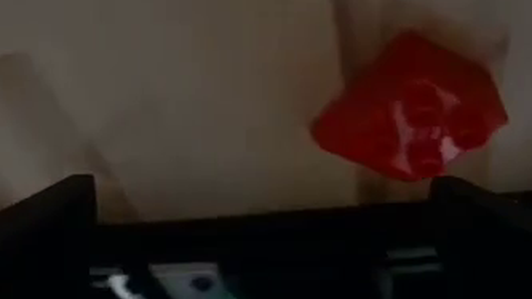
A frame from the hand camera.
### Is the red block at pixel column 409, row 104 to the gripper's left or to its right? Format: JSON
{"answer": "right"}

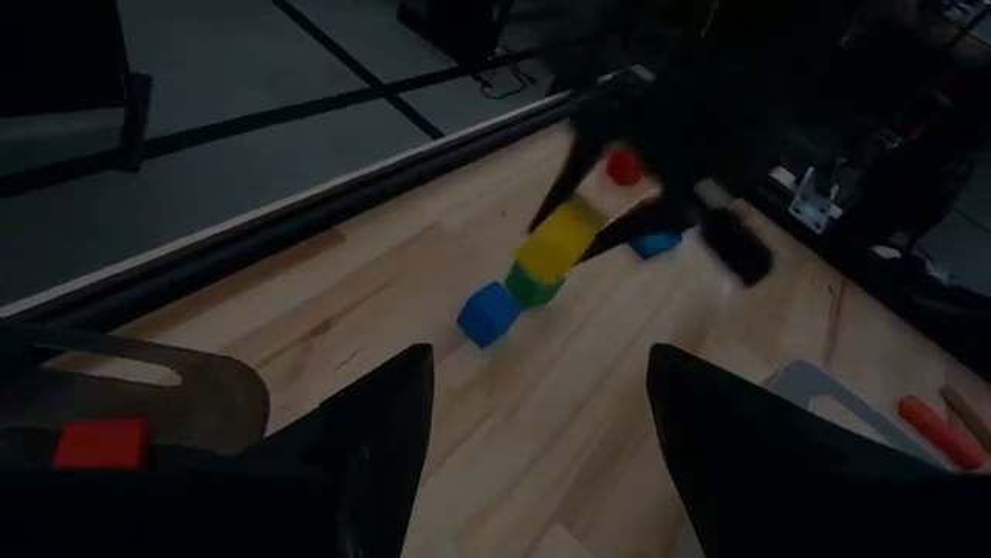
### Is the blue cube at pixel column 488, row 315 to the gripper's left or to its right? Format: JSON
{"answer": "left"}

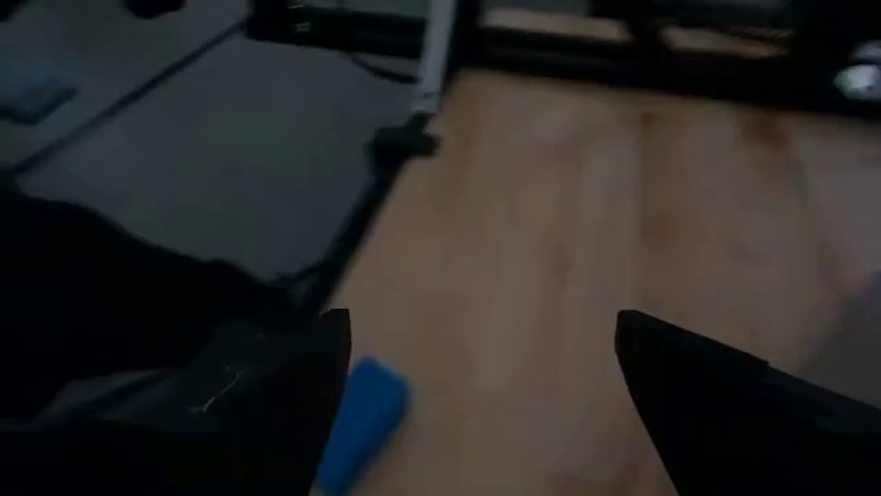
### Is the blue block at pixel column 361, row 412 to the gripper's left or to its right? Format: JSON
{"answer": "left"}

